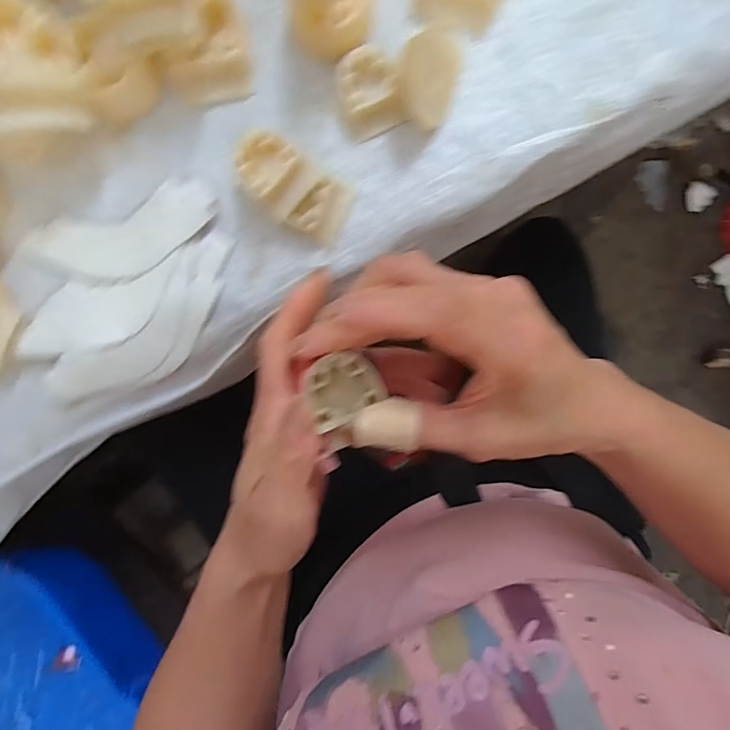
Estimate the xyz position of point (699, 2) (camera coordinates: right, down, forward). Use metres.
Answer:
(0.183, -0.198, 0.249)

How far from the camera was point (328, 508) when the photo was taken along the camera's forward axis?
0.407 m

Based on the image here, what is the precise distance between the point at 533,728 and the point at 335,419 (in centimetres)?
14.8

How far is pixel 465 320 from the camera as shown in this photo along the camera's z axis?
0.486 feet

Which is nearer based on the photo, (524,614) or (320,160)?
(524,614)

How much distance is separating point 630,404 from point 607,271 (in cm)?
84.8

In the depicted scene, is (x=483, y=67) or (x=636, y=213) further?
(x=636, y=213)

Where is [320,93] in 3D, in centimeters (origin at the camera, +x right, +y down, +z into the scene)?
(-2.6, -15.7, 26.4)

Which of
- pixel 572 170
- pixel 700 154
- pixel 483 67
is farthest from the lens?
pixel 700 154

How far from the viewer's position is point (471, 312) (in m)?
0.148

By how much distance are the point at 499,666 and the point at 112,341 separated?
264 mm

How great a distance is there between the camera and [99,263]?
0.274 m

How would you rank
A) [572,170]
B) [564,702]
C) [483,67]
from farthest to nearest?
[572,170]
[483,67]
[564,702]

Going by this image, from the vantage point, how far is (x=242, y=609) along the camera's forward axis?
23.1cm

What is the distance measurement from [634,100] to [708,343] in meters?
0.905

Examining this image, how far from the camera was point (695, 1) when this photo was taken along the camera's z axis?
0.817ft

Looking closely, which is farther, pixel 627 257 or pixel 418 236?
pixel 627 257

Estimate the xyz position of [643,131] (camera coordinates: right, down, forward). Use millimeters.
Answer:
(172, -144, 282)

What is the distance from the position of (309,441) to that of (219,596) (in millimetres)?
109

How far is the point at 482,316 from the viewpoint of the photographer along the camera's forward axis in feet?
0.492

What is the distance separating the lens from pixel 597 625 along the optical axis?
0.664ft

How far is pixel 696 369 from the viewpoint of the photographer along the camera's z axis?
0.959 m

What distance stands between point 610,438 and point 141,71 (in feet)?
0.996
